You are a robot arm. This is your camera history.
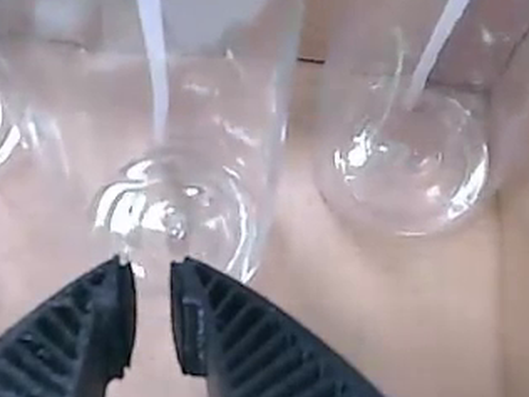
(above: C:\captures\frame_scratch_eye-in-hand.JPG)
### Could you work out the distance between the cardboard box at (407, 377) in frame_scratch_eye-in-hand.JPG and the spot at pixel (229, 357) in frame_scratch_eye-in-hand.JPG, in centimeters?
Around 6.1 centimeters

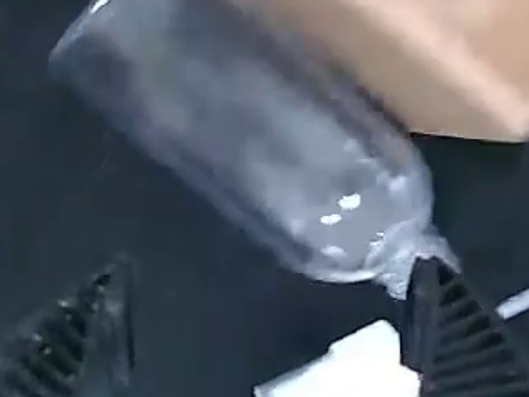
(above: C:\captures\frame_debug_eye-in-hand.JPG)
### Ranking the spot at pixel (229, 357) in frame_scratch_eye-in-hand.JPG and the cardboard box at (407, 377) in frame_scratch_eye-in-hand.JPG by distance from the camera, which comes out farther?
The cardboard box at (407, 377) in frame_scratch_eye-in-hand.JPG

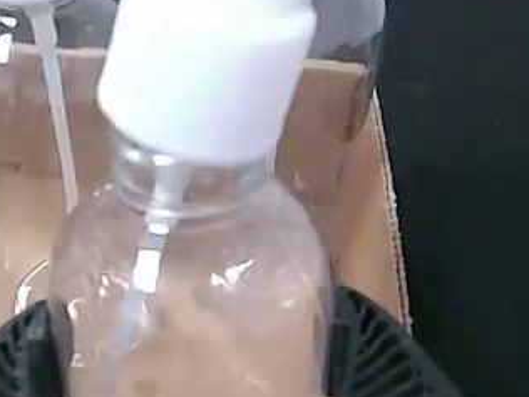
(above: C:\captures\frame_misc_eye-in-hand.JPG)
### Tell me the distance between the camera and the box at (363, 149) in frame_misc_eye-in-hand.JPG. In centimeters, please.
Around 19.6 centimeters

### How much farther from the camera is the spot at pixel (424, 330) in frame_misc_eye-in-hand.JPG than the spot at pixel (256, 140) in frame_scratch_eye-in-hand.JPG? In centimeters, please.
4.2 centimeters

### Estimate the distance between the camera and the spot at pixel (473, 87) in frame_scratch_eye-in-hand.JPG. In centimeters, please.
Around 16.6 centimeters

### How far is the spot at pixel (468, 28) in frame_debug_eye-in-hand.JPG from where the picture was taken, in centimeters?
Around 21.9 centimeters

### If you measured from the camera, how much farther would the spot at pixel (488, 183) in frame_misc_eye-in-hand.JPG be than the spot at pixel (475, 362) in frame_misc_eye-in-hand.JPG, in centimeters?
Around 4.4 centimeters

